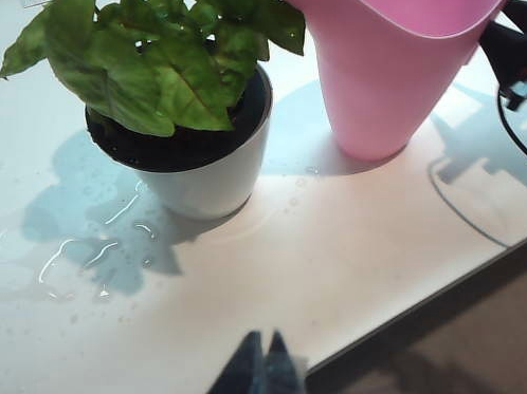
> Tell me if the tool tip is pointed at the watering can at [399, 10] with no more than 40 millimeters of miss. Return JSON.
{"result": false}
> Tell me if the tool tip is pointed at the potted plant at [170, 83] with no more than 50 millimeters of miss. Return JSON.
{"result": false}
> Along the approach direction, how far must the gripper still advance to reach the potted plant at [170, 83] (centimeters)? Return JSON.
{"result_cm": 18}
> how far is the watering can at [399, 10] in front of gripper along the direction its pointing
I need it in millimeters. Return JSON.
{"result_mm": 363}
